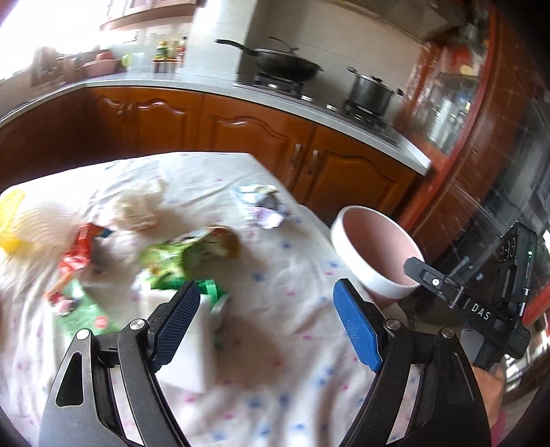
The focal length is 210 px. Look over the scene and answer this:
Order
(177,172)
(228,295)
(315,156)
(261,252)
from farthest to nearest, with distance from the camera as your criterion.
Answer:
(315,156) > (177,172) > (261,252) > (228,295)

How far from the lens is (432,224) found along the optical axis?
1.945ft

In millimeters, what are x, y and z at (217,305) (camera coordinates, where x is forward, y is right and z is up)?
(162, -38, -64)

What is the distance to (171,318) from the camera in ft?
0.256

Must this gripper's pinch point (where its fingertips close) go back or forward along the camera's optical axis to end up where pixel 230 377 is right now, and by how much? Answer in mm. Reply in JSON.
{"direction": "forward", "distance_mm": 26}

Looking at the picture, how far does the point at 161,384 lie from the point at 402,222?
3.177 feet

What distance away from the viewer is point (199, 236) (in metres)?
0.221

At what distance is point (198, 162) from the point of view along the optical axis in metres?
0.396

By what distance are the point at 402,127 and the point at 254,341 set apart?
1.289 metres

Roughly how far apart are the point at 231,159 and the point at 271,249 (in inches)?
9.56

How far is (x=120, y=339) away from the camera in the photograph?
58 mm

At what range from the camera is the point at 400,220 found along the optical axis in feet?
2.671

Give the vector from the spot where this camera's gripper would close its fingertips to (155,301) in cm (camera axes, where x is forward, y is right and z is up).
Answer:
(0.1, -7.8, -2.0)

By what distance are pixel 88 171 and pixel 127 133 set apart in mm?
766

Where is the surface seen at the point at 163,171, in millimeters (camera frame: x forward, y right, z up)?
(355, -188, 101)

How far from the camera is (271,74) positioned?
787mm

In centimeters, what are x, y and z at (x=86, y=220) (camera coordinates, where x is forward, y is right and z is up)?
(23.0, -26.1, 0.7)

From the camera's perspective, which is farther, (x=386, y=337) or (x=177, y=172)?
(x=177, y=172)

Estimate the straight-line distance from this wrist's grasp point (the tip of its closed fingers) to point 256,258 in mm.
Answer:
140

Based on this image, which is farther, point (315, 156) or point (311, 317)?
point (315, 156)

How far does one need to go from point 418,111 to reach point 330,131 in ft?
2.270

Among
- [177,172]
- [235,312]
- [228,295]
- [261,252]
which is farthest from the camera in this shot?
[177,172]

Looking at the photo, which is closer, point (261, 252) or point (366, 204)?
point (261, 252)

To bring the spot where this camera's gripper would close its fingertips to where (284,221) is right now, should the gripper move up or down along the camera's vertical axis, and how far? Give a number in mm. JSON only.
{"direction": "up", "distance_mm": 41}

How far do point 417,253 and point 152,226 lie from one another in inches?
18.47

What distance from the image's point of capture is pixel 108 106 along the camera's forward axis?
0.772 meters

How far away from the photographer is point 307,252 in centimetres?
29.8
